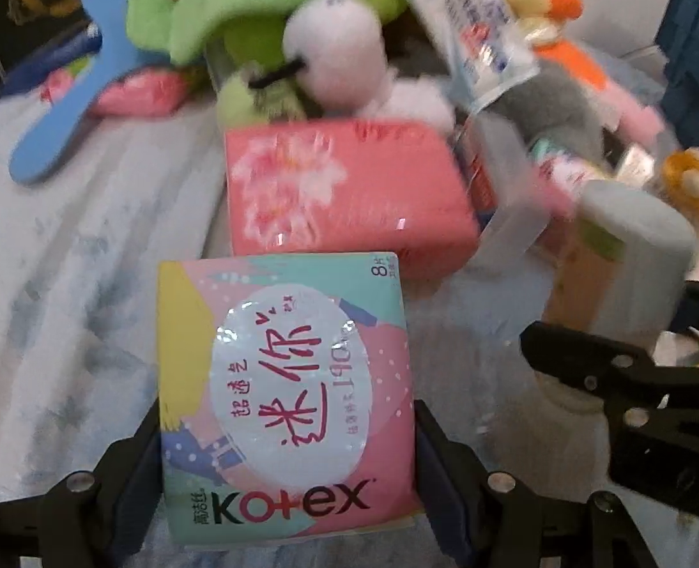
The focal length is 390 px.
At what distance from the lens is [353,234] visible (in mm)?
160

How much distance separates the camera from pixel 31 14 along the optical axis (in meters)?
0.27

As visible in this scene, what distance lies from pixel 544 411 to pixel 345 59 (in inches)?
8.22

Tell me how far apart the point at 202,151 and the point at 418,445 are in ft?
0.78

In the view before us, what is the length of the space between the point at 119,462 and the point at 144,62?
31.9 cm

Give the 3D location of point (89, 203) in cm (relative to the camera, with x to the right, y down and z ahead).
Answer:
(-17.4, -5.8, 22.1)

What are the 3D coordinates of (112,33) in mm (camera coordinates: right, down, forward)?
(-207, -241, 262)

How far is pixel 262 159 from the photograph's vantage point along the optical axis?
0.17 meters

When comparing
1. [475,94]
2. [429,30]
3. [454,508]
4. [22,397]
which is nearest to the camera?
[454,508]

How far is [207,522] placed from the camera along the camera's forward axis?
3.18 inches

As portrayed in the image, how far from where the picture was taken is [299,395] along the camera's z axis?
0.10 meters

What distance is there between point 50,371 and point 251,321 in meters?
0.15

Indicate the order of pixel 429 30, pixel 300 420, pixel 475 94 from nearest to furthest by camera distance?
pixel 300 420 < pixel 429 30 < pixel 475 94

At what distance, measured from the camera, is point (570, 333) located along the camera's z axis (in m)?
0.11

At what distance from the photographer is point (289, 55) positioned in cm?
18.0

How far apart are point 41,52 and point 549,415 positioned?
63.0cm

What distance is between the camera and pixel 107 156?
0.24m

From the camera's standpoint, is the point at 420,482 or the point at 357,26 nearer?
the point at 420,482

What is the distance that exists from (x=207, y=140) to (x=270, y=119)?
0.281ft

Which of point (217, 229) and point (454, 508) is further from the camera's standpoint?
point (217, 229)

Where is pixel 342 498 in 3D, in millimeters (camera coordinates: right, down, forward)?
(0, 54, 89)

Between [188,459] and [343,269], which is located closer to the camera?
[188,459]

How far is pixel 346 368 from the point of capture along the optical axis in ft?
0.33
